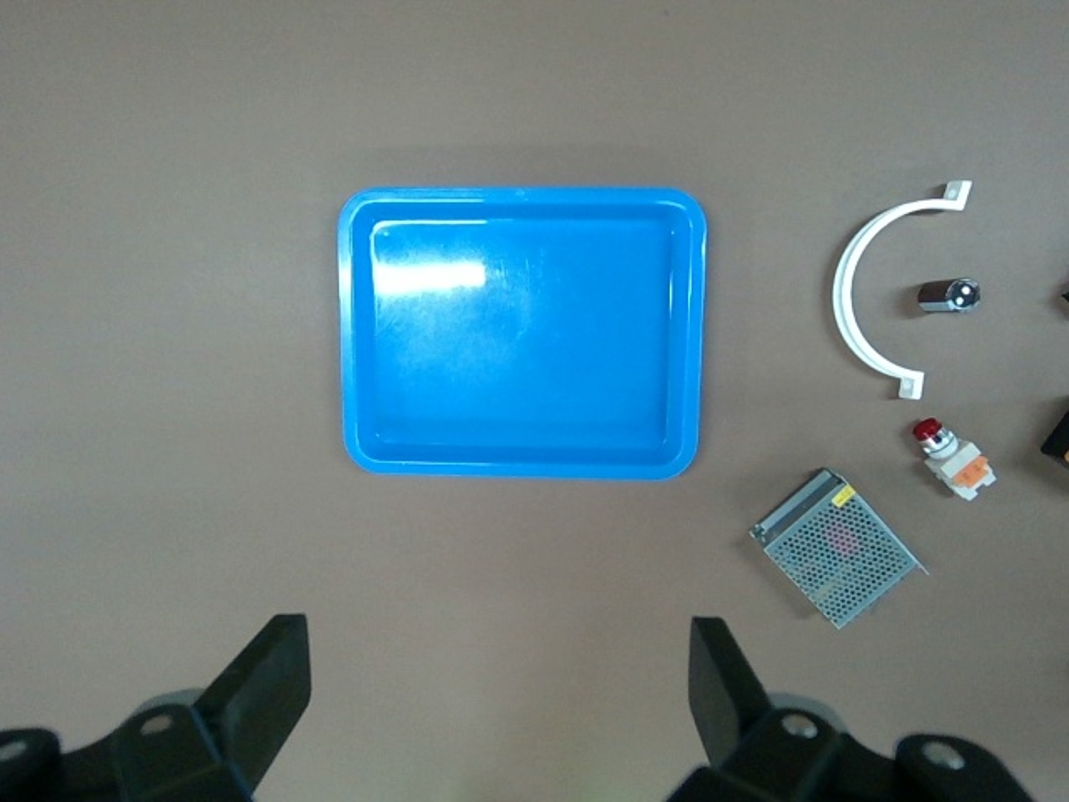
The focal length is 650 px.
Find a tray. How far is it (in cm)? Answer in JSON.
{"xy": [521, 324], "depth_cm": 61.9}
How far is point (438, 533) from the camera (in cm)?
65.1
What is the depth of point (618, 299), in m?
0.61
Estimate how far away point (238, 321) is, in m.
0.63
